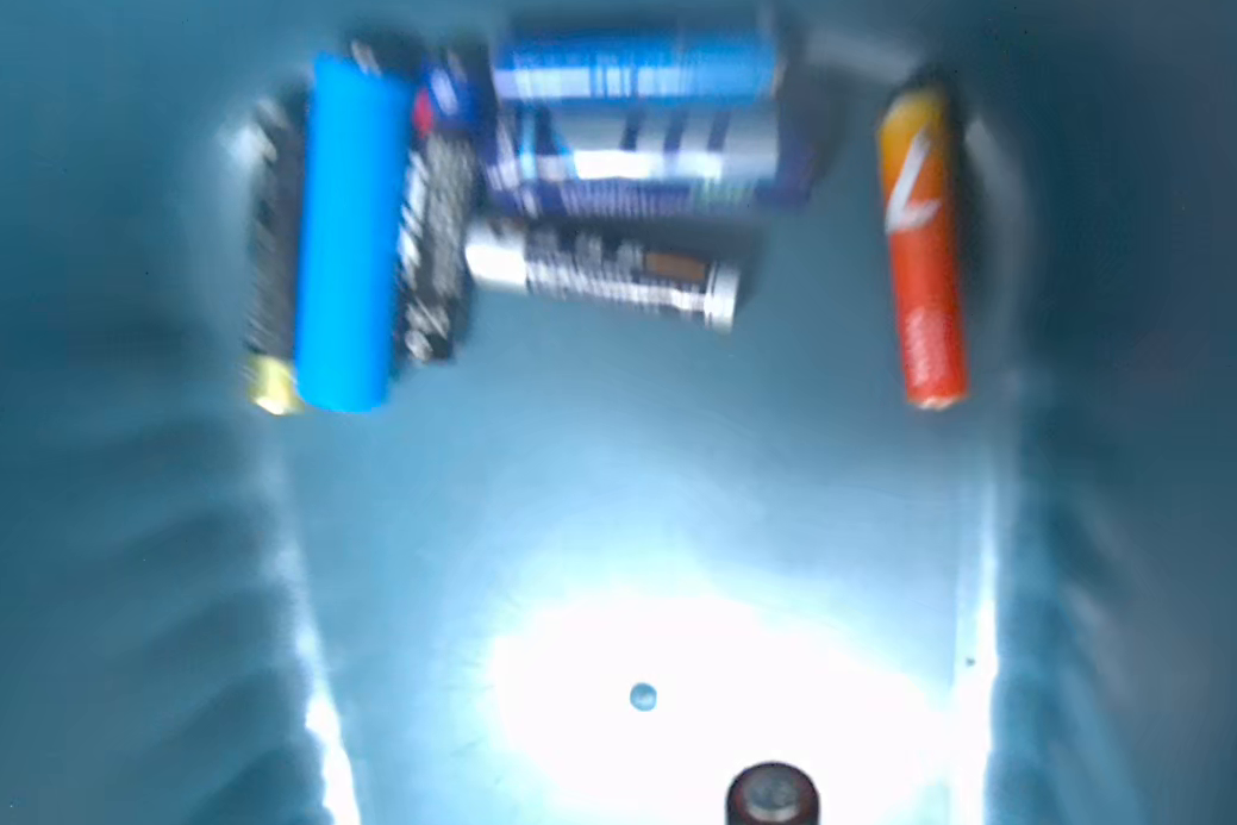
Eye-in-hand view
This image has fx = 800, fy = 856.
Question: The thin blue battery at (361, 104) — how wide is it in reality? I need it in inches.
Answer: About 0.5 in.

